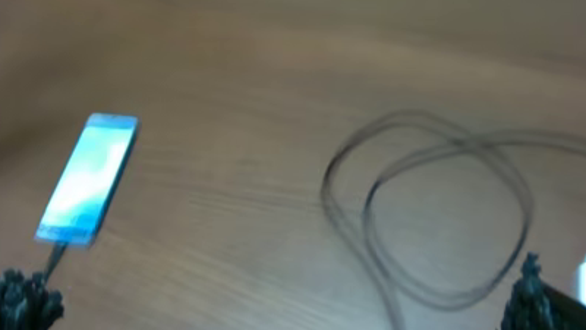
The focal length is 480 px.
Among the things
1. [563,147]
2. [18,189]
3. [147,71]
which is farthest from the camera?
[147,71]

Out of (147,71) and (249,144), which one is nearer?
(249,144)

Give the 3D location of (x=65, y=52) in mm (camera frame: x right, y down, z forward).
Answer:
(-355, -175, 716)

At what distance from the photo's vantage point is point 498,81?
1.998 feet

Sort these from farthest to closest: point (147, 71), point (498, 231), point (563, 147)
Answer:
point (147, 71) → point (563, 147) → point (498, 231)

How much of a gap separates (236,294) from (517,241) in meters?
0.299

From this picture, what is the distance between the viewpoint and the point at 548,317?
0.084 metres

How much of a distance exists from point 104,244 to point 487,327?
41.7 cm

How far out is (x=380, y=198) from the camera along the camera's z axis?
1.799 feet

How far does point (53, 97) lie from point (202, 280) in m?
0.367

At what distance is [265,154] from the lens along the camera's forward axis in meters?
0.590

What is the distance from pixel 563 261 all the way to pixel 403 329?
0.584 feet

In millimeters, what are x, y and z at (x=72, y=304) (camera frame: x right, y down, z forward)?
(-240, 151, 523)

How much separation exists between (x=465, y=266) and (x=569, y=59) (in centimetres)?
31.1

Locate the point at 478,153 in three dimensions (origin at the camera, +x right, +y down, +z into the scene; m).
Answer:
(0.217, -0.014, 0.563)

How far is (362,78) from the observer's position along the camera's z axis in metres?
0.633

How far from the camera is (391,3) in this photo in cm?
61.9

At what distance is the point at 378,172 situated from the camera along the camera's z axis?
22.20 inches

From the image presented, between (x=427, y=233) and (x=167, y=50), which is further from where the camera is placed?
(x=167, y=50)

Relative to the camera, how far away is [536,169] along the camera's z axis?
1.795 ft

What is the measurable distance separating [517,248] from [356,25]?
35.9cm

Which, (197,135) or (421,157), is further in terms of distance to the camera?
(197,135)

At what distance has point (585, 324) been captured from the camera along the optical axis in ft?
0.247
